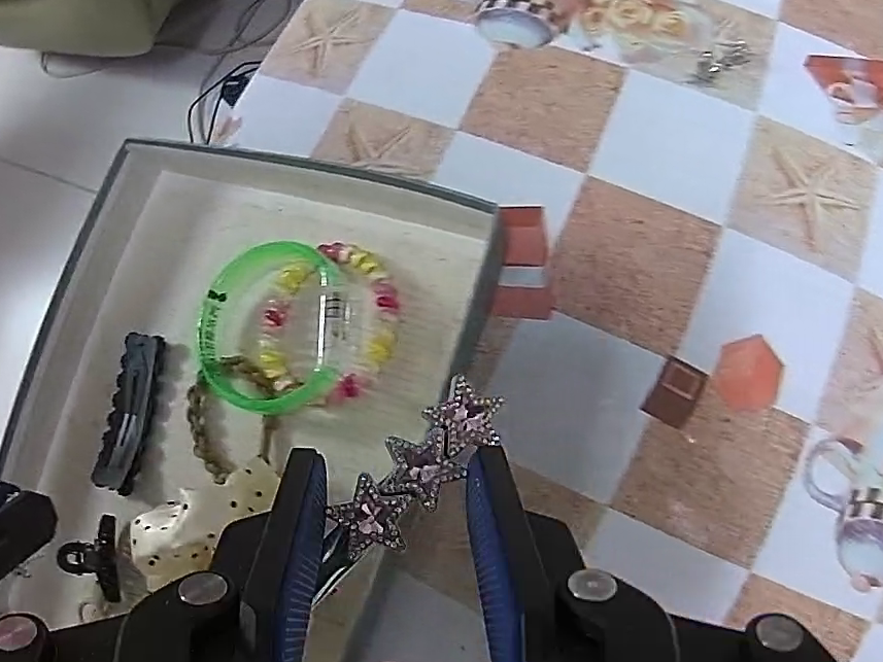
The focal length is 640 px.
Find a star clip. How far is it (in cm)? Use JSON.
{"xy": [463, 413], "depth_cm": 13.2}
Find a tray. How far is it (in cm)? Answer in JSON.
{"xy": [171, 213], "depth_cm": 33.3}
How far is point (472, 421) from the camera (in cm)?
13.2
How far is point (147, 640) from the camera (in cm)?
6.2
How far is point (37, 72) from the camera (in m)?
1.35
